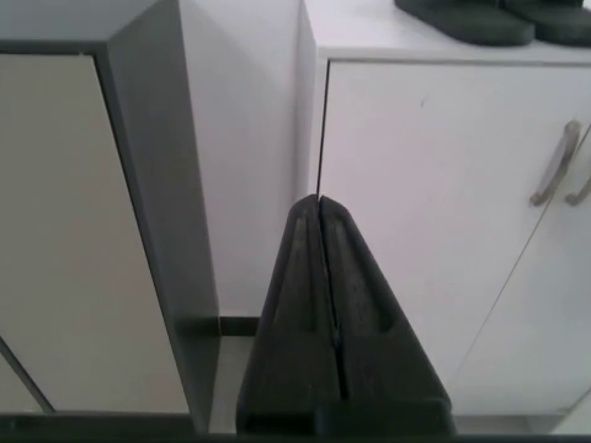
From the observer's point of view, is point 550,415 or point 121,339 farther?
point 550,415

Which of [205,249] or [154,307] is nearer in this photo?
[154,307]

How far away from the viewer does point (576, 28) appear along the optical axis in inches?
9.44

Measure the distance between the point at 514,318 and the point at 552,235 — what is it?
0.133 metres

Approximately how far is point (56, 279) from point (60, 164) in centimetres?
14.6

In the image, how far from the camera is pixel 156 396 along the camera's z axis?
568 mm

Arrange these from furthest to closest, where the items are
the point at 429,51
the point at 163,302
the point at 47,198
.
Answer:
the point at 163,302, the point at 47,198, the point at 429,51

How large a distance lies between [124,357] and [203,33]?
1.288ft

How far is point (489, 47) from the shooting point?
9.47 inches

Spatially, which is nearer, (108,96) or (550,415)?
(108,96)

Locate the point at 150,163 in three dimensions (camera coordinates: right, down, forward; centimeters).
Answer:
(-12.2, -4.9, 33.6)

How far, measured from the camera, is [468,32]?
241 millimetres

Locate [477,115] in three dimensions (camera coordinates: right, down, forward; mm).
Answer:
(118, -69, 265)

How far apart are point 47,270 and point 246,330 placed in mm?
563

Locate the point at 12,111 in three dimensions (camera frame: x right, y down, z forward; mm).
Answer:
(-187, -73, 260)

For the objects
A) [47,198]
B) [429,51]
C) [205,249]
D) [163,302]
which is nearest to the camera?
[429,51]

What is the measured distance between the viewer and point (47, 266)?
14.44 inches

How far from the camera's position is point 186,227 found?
0.496 meters

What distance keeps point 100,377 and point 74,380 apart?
0.039m

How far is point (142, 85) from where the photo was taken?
306mm

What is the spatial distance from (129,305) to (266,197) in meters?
0.270

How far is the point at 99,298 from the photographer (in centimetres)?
40.3

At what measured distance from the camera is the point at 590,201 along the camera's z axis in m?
0.326
